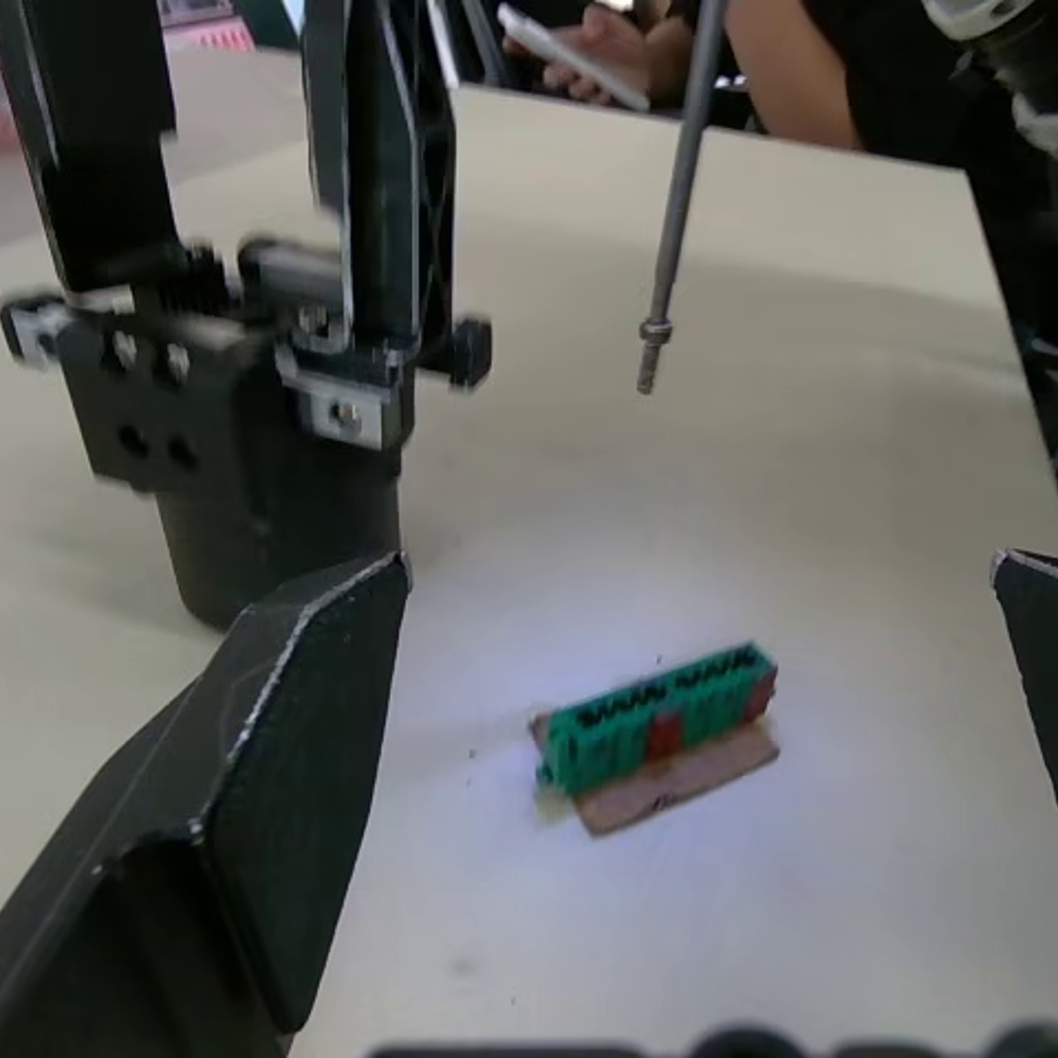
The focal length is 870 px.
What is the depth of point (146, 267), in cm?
15.9
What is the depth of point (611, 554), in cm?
21.8
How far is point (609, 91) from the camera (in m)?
0.873
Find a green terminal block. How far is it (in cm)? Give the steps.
Position in the image: (633, 726)
Edges: (544, 761), (773, 677)
Span in pixels = √((773 − 544)² + (761 − 677)²) = 244 px
Real span ≈ 4.8 cm
Distance = focal length × real span / span in pixels = 870 × 4.8 / 244 = 17.1 cm
